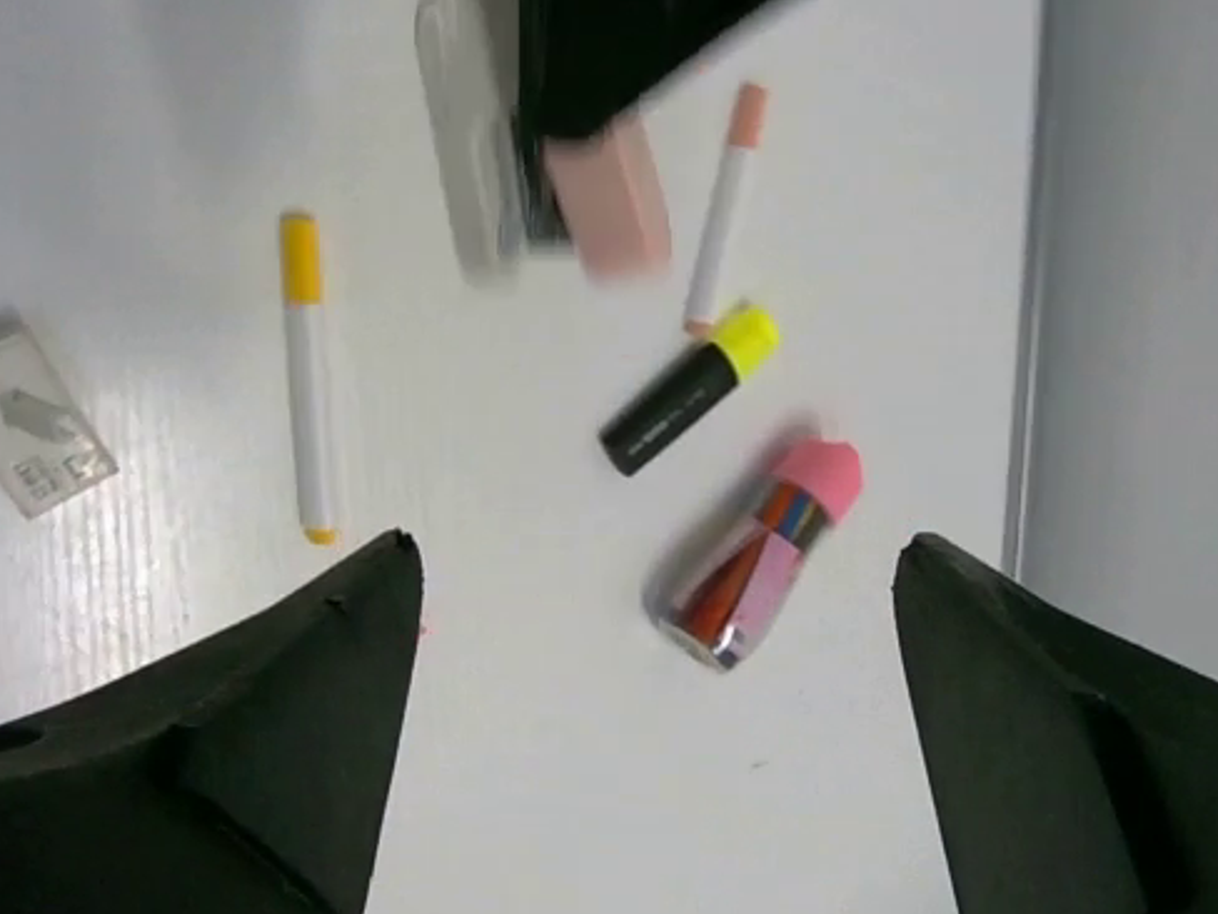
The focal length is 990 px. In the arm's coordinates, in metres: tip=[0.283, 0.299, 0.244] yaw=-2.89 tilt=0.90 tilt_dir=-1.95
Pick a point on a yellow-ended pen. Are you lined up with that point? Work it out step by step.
Yellow-ended pen: at (300, 238)
Going straight down, the gripper lands at: (236, 375)
Error right in the image: about 0.023 m
Error up in the image: about 0.048 m
Image right, in the arm's axes = (cos(yaw), sin(yaw)) = (cos(-2.89), sin(-2.89)) = (-0.969, -0.249)
Image up, in the arm's axes = (-sin(yaw), cos(yaw)) = (0.249, -0.969)
Move = error right * image right + error up * image up = 0.023 * (-0.969, -0.249) + 0.048 * (0.249, -0.969) = (-0.010, -0.052) m
Goal = tip + move = (0.283, 0.299) + (-0.010, -0.052) = (0.273, 0.247) m
Distance to move = sqrt((-0.010)^2 + (-0.052)^2) = 0.053 m
Lined up (within 0.02 m)? 0.053 >= 0.02, so no
